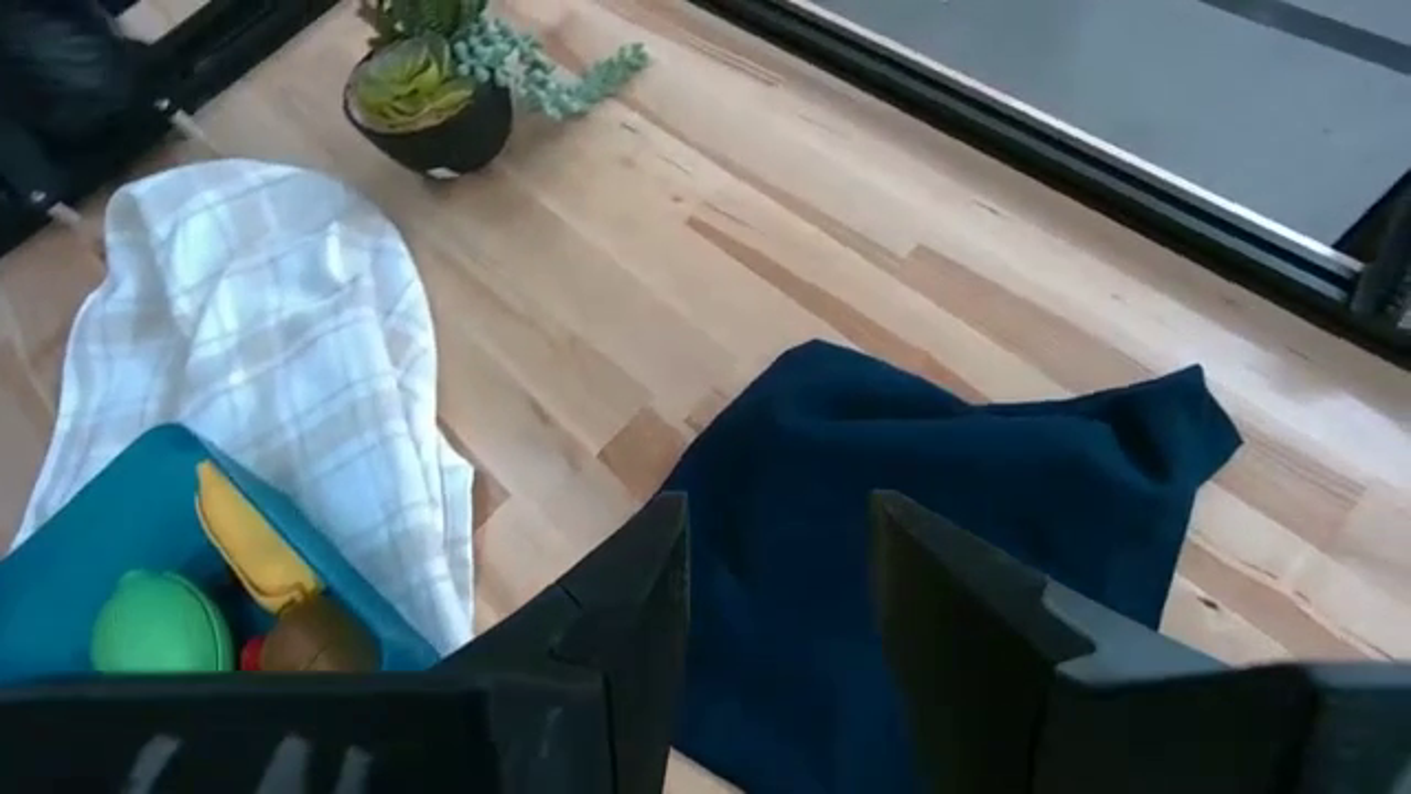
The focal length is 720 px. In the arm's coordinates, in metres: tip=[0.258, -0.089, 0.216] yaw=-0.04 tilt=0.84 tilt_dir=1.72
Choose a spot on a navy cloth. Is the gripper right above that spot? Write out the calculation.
Navy cloth: pixel (1065, 477)
Spot straight below the gripper: (854, 673)
Gap right in the picture: about 0.093 m
Gap up in the picture: about 0.073 m
Picture right, in the arm's axes = (cos(yaw), sin(yaw)) = (cos(-0.04), sin(-0.04)) = (0.999, -0.040)
Picture up, in the arm's axes = (-sin(yaw), cos(yaw)) = (0.040, 0.999)
Move = gap right * picture right + gap up * picture up = 0.093 * (0.999, -0.040) + 0.073 * (0.040, 0.999) = (0.096, 0.069) m
Goal = tip + move = (0.258, -0.089) + (0.096, 0.069) = (0.354, -0.020) m
Length of the move = sqrt(0.096^2 + 0.069^2) = 0.118 m
Lined up (within 0.02 m)? 0.118 >= 0.02, so no
